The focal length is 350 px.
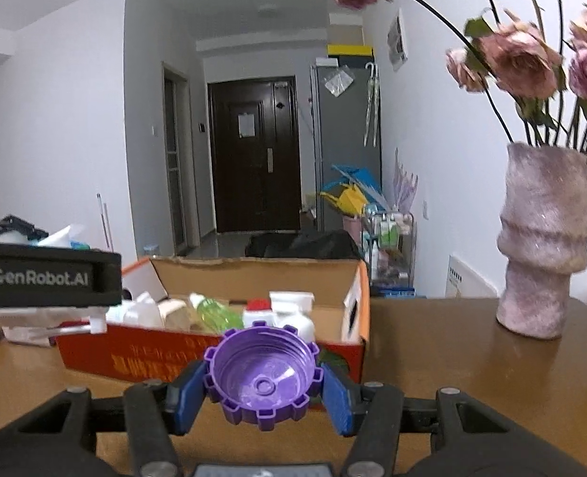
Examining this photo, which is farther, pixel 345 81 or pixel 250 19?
pixel 250 19

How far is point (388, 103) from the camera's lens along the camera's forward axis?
2.431 m

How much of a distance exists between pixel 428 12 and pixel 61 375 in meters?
1.818

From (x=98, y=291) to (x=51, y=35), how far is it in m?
3.518

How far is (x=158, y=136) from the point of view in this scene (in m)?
3.094

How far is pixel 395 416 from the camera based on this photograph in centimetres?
7.5

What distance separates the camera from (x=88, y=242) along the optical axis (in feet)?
8.533

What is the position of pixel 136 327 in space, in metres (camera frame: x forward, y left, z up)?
(0.283, 0.139, -0.076)

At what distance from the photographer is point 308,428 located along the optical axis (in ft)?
0.830

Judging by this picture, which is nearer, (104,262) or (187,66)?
(104,262)

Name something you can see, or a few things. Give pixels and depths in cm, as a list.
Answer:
- purple notched cap [263, 381]: 14.0 cm

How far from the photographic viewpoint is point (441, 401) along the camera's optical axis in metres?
0.081

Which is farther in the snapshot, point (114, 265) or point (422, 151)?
point (422, 151)

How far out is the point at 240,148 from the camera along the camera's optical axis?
458.9 centimetres

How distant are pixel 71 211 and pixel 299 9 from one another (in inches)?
123.20

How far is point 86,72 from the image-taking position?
2.313 meters

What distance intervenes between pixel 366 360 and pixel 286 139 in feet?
14.541

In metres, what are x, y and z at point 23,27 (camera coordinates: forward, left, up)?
(2.193, 2.491, 2.198)
